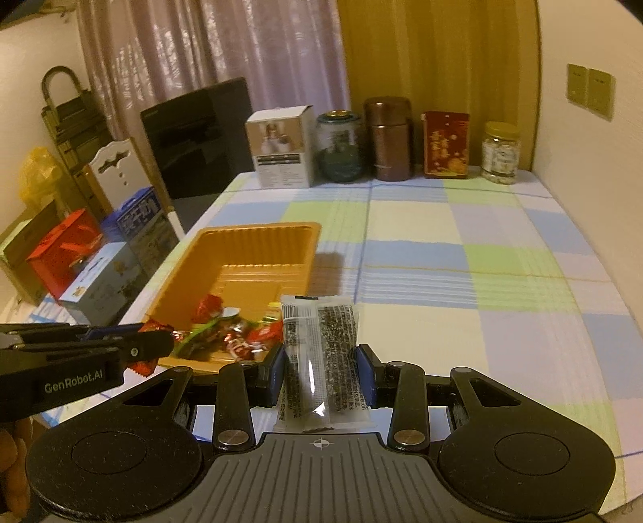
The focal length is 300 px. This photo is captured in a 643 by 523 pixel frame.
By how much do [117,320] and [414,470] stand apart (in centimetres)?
96.7

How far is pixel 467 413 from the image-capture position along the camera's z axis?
0.062 meters

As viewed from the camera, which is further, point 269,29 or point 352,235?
point 269,29

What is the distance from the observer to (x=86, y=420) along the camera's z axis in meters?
0.050

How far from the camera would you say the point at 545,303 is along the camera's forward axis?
0.342 m

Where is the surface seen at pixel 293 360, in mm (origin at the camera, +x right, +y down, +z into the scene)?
(-12, 37, 132)

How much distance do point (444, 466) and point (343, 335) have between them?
0.098m

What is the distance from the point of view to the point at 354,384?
0.425 ft

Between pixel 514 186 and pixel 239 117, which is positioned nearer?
pixel 514 186

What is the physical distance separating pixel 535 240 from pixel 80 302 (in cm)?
107.7

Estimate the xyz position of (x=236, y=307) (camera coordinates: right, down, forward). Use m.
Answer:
(-0.110, 0.040, 0.388)

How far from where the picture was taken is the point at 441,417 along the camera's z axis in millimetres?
237

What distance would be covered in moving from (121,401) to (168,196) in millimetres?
1160

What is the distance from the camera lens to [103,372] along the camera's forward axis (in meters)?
0.111

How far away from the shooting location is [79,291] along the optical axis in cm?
65.4

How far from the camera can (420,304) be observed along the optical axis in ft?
1.272

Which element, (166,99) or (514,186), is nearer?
(514,186)
